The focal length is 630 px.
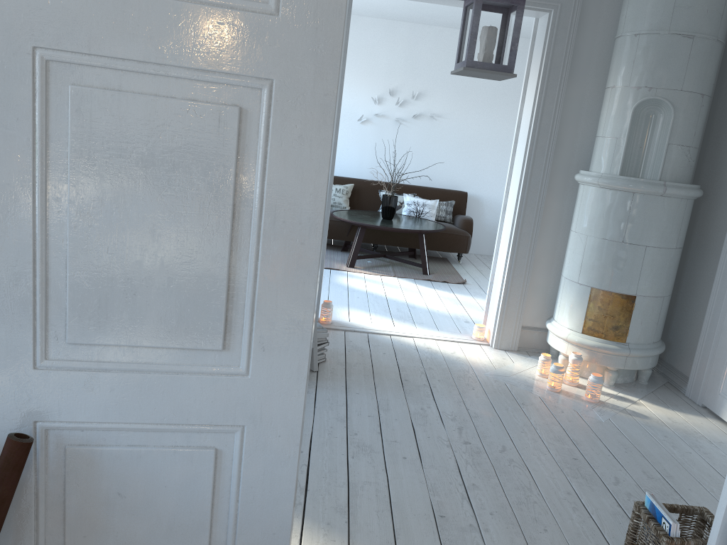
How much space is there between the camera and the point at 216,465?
54.2 inches

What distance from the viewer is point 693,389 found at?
4.05 m

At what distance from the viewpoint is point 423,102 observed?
26.5ft

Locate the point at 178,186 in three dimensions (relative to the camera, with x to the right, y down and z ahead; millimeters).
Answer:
(-355, -186, 1207)

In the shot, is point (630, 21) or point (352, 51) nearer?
point (630, 21)

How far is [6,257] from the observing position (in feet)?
3.87

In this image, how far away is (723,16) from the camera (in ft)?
12.0

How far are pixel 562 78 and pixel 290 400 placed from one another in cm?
356

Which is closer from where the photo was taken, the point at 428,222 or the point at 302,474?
the point at 302,474

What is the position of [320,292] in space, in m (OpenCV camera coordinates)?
(-0.30, 0.06, 4.42)

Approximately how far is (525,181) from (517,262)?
1.88 feet

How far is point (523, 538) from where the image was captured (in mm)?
2382

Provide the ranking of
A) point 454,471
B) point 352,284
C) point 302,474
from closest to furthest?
point 302,474
point 454,471
point 352,284

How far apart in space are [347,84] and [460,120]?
1522mm

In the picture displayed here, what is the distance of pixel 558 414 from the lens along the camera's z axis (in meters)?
3.57

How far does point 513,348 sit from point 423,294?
4.90 ft

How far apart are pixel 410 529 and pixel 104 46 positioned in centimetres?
193

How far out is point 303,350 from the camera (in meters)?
1.34

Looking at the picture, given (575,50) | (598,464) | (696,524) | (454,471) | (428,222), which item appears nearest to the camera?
(696,524)

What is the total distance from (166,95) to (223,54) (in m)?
0.13

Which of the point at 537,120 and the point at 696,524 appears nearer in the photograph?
the point at 696,524

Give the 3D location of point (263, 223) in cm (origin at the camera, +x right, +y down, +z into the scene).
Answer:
(-20, -12, 126)

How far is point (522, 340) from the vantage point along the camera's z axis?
4641 mm
